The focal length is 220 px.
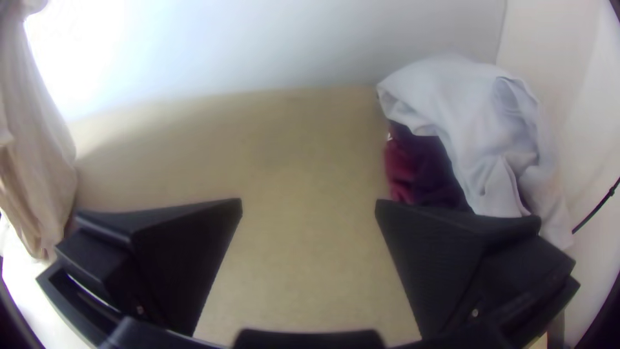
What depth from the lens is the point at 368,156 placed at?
11.36 inches

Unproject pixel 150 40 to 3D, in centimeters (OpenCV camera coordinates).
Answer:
(-40.7, -27.5, 40.6)

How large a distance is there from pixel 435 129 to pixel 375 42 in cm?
33.8

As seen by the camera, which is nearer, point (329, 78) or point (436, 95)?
point (436, 95)

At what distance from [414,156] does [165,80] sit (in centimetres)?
61.0

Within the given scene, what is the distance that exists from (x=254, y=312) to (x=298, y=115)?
0.937 ft

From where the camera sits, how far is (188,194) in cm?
24.6

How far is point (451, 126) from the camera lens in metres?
0.178

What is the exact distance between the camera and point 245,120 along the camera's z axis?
35.1cm

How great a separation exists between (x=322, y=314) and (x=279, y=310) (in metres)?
0.038

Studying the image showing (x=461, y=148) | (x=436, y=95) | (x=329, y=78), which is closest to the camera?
(x=461, y=148)

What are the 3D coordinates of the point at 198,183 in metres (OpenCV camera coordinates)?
(-0.145, 0.045, 0.259)

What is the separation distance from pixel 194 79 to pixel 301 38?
29.3 centimetres

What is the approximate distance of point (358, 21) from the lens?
16.83 inches

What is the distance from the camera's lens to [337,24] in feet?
1.424

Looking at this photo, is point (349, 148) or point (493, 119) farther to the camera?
point (349, 148)

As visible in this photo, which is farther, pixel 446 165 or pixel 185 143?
pixel 185 143

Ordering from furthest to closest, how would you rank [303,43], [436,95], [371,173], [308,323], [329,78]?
[329,78] → [303,43] → [371,173] → [436,95] → [308,323]

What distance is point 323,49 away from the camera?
47.6 cm

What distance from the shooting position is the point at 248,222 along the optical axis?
0.733 feet

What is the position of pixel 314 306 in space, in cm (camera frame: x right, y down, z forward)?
(0.3, 14.0, 16.1)

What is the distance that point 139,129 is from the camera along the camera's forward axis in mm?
347

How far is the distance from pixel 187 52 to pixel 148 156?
0.970 feet
